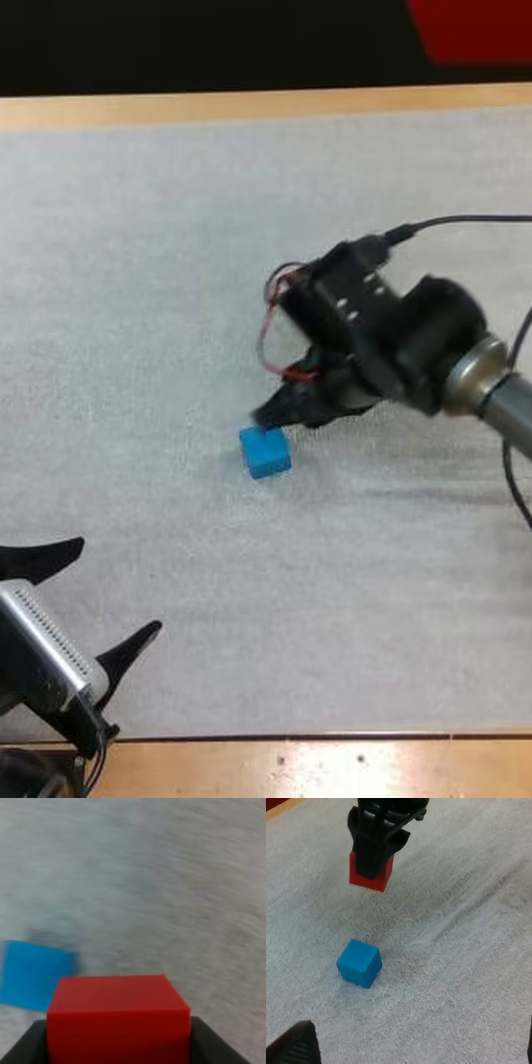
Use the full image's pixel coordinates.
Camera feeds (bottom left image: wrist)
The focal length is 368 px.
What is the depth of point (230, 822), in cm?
25.5
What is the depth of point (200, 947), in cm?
25.5
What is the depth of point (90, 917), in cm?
26.2
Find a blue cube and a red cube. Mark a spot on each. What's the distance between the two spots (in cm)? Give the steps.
Blue cube: pixel (33, 975), depth ≈ 23.5 cm
Red cube: pixel (118, 1021), depth ≈ 9.7 cm
Difference across the image ≈ 4.5 cm
Depth difference = 23.5 - 9.7 = 13.8 cm
Distance = sqrt(difference across the image^2 + depth difference^2) = sqrt(4.5^2 + 13.8^2) = 14.5 cm
